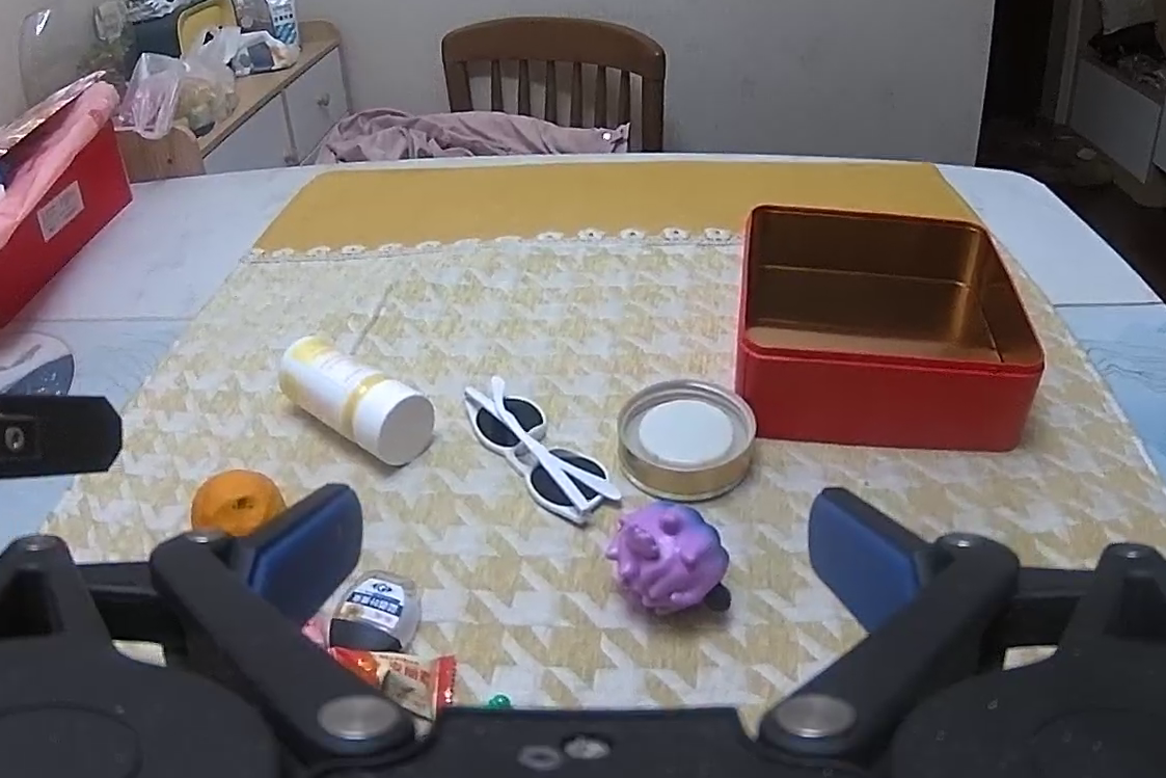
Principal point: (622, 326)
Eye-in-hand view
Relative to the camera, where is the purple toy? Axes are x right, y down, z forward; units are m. 0.033, 0.105, 0.323
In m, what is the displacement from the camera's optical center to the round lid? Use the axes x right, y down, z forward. 0.053, 0.069, 0.422
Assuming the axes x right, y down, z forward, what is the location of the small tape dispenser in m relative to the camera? -0.099, 0.138, 0.334
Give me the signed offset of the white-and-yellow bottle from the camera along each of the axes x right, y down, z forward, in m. -0.137, 0.048, 0.430
